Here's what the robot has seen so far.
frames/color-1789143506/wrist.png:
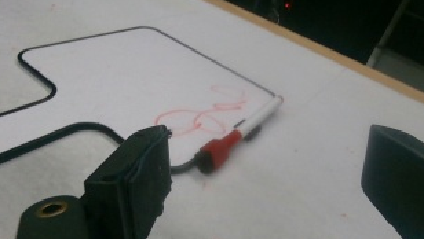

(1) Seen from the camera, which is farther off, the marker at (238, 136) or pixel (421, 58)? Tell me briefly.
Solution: Pixel (421, 58), I'd say.
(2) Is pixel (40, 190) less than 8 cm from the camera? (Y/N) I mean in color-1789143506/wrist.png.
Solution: N
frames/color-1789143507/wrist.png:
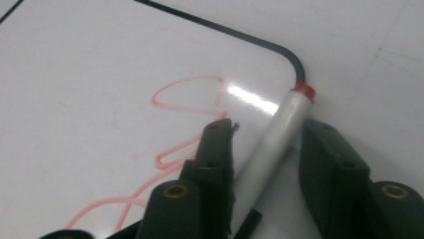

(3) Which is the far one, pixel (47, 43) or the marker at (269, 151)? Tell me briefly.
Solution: Pixel (47, 43), by depth.
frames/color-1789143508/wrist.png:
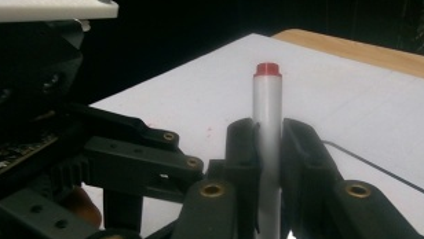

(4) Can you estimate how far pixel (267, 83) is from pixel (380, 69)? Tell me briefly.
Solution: approx 34 cm
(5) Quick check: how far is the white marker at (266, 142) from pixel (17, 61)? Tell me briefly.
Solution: Just about 9 cm.
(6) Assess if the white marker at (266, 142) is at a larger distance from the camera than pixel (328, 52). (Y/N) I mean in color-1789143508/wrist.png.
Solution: N
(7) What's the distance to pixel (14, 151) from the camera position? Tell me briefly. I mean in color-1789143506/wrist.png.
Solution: Looks like 20 cm.
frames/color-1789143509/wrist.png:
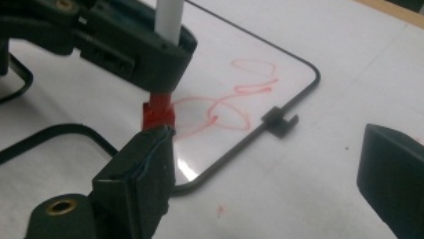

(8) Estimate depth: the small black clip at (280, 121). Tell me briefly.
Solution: Somewhere near 19 cm.
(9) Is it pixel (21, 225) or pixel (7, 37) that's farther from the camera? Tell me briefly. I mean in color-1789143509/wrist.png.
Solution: Looks like pixel (21, 225).
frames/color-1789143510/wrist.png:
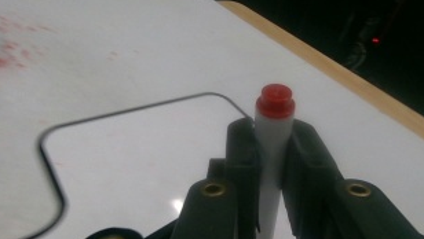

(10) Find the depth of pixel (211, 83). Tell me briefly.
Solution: Somewhere near 32 cm.
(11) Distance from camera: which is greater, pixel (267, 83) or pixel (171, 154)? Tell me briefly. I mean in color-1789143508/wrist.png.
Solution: It would be pixel (171, 154).
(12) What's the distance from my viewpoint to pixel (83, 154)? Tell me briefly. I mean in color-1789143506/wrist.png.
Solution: About 21 cm.
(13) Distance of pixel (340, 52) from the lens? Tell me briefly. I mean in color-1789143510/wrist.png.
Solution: Somewhere near 165 cm.
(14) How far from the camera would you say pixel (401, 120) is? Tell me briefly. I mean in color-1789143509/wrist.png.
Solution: It's roughly 20 cm from the lens.
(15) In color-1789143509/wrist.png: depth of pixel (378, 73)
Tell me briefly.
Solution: It's about 24 cm away.
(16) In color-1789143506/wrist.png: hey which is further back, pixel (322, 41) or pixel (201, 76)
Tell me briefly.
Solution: That would be pixel (322, 41).
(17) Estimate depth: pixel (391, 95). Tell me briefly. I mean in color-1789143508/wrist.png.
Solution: Roughly 32 cm from the viewpoint.
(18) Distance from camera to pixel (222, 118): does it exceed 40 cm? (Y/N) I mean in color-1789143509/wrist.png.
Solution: N
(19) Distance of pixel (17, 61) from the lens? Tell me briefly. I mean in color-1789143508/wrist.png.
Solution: I'd estimate 11 cm.
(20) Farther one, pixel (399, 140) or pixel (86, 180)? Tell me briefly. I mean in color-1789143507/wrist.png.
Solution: Pixel (86, 180) is the farther one.
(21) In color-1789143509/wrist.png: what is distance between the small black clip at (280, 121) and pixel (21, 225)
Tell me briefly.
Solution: Somewhere around 15 cm.
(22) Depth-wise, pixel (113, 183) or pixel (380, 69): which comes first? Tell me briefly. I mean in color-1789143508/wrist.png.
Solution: The nearer one is pixel (113, 183).
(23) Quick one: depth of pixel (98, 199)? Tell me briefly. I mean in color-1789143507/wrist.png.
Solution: Roughly 13 cm from the viewpoint.
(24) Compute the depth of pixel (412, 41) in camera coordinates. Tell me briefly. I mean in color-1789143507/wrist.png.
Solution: It's roughly 12 cm from the lens.
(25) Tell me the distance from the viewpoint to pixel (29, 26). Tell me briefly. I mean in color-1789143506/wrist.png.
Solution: It's about 35 cm away.
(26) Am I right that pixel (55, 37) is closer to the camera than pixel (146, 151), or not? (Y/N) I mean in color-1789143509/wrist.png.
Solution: N
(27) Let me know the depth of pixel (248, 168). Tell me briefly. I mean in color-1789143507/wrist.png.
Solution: Close to 11 cm.
